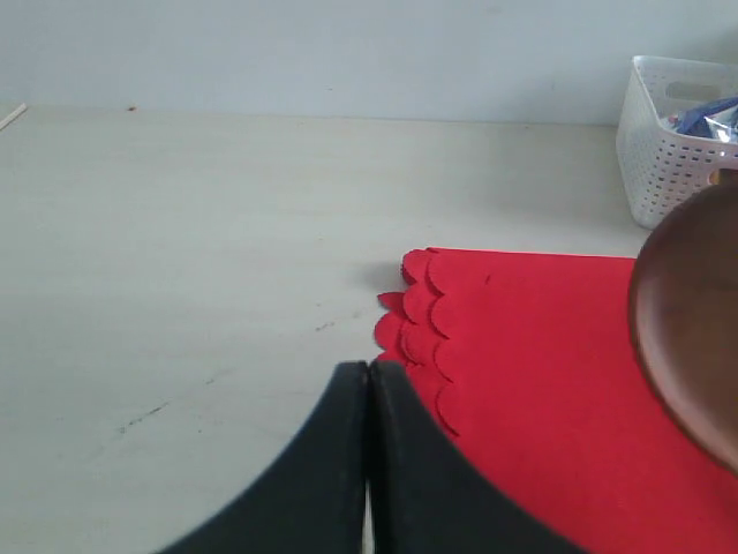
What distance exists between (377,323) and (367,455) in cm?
27.1

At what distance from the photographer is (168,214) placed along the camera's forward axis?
0.469 meters

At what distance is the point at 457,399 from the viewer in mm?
318

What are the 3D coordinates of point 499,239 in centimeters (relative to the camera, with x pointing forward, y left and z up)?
(45.8, -10.7, 1.0)

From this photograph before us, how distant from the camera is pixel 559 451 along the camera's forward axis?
0.965 feet

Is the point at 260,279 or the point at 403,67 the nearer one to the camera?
the point at 260,279

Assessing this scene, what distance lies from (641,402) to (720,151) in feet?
0.700

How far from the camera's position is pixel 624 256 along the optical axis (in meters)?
0.443

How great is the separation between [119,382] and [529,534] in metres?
0.312

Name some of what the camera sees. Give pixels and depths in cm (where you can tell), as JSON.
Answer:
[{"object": "table", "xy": [173, 231], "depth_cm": 45.0}, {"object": "plate", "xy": [690, 317]}]

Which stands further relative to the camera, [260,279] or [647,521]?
[260,279]

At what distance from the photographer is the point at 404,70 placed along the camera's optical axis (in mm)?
606

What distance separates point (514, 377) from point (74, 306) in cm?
28.5

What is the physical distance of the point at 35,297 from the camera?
0.382m

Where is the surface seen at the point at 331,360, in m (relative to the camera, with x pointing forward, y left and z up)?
(0.345, 0.022, -0.067)

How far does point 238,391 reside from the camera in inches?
12.78

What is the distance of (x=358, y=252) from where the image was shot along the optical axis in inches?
17.18

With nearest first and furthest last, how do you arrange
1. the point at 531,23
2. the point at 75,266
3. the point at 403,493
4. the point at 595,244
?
the point at 403,493
the point at 75,266
the point at 595,244
the point at 531,23
